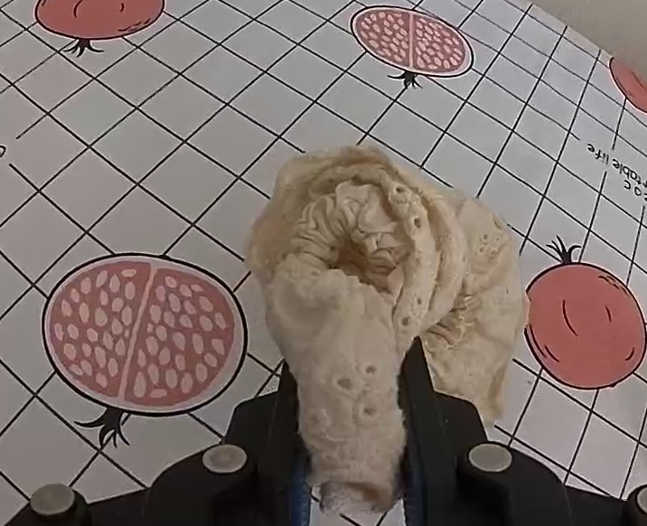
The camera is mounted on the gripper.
[INFO] extra depth of pixel (12, 70) over pixel (148, 338): 3.9 centimeters.
[INFO] distance between pixel (159, 257) and pixel (542, 433): 16.1 centimeters.
[INFO] closer one (pixel (542, 433), pixel (203, 127)): Pixel (542, 433).
[INFO] distance between pixel (12, 70) and pixel (148, 338): 15.2 centimeters.
[INFO] pixel (328, 108) distance from lens: 25.3 centimeters.
[INFO] camera-to-pixel (178, 371) distance: 18.3 centimeters.
